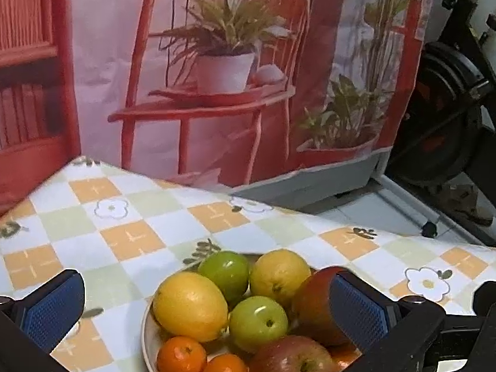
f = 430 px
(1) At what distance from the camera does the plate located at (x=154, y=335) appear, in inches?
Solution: Approximately 13.1 inches.
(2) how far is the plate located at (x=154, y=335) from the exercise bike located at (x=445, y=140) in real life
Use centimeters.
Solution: It comes to 128.1 centimeters.
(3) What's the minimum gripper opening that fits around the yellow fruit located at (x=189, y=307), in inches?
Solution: I'd say 2.4 inches.
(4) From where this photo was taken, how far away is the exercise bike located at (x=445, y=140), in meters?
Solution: 1.271 meters.
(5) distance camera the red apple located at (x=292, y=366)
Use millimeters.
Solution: Maybe 272 millimeters.
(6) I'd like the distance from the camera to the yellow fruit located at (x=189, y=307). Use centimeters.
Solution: About 32.5 centimeters from the camera.
